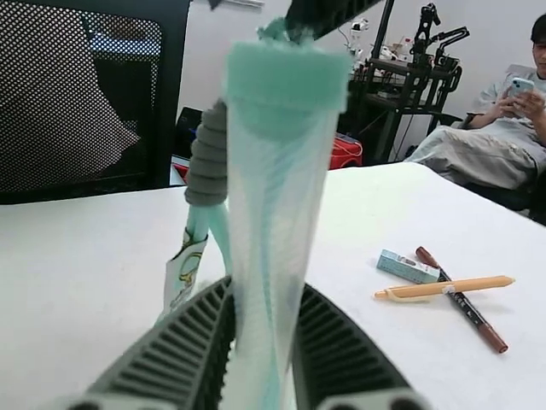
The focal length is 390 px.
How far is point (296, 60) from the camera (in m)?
0.08
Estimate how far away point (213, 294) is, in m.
0.12
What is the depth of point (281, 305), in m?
0.11
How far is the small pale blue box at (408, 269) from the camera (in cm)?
42.2
